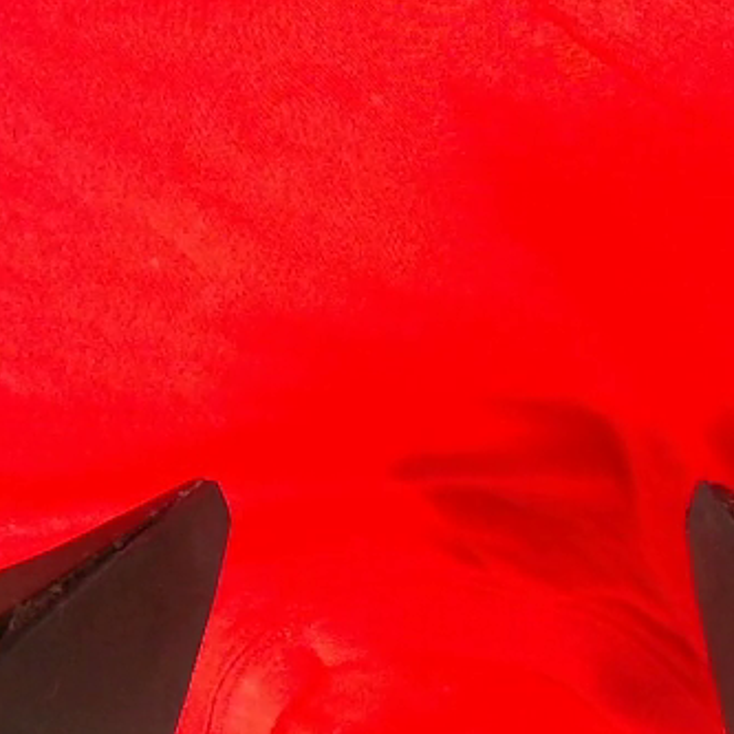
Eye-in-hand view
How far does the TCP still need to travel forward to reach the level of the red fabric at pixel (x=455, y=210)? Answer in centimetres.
7.2cm
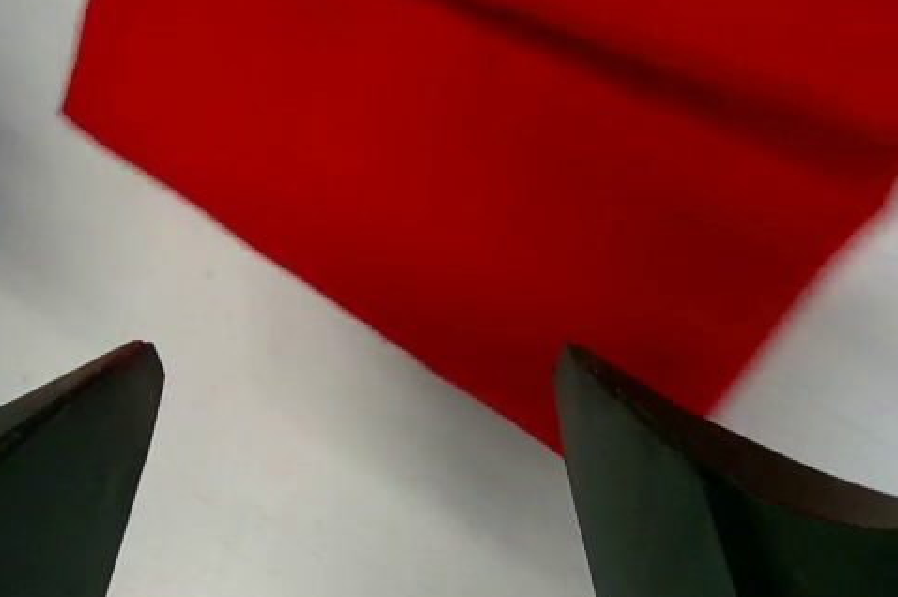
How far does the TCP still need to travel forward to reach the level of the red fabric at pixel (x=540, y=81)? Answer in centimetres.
10.2cm
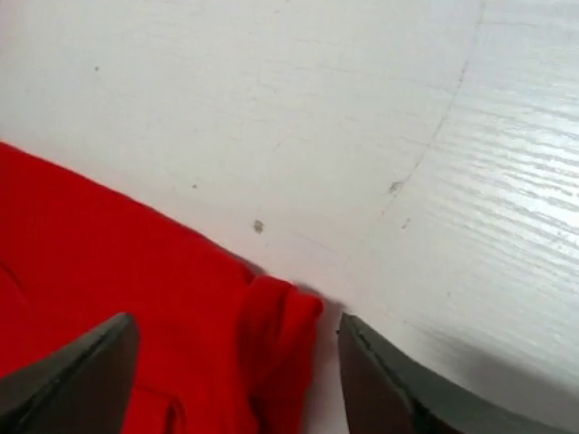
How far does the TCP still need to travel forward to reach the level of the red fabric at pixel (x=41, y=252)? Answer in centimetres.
18.8cm
